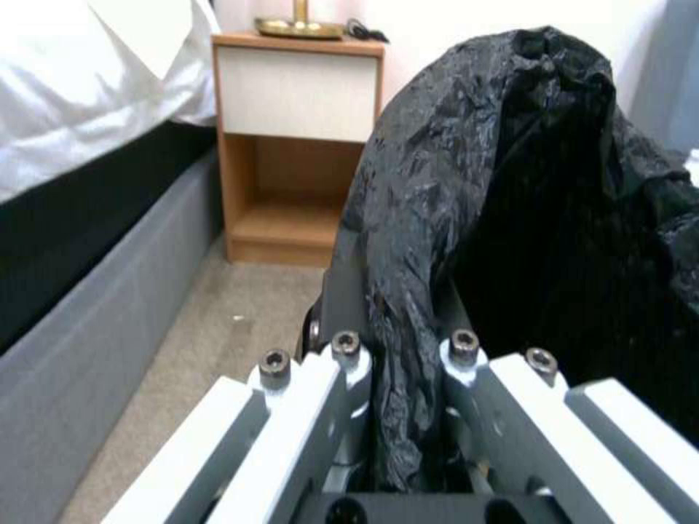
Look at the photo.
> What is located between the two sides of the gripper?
Part of a black plastic bag
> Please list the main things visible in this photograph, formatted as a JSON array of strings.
["black plastic bag", "metal gripper", "bed with white bedding", "wooden nightstand", "gold-coloured base", "black cable", "carpet"]
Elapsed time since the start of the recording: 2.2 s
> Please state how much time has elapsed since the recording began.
2.2 s
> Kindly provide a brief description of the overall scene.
The photograph shows a room in which a metal gripper in the foreground is positioned at a crumpled black plastic bag. A bed with white bedding stands on the left, and a wooden nightstand with a pale drawer front stands against the wall in the background. The floor is covered with beige carpet.
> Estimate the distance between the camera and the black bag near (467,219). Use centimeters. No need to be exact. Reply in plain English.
The z-distance from the camera to the black bag near (467,219) is 11 cm.
